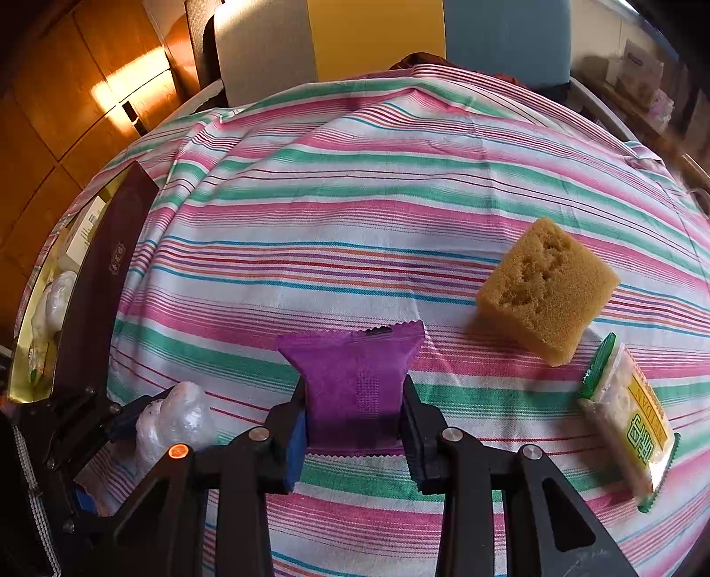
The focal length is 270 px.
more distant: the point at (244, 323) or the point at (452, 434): The point at (244, 323).
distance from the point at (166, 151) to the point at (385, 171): 381 millimetres.
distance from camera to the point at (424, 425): 81 millimetres.
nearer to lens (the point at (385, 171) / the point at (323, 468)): The point at (323, 468).
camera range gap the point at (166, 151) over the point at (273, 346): 169 millimetres.
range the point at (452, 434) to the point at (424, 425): 10 millimetres.
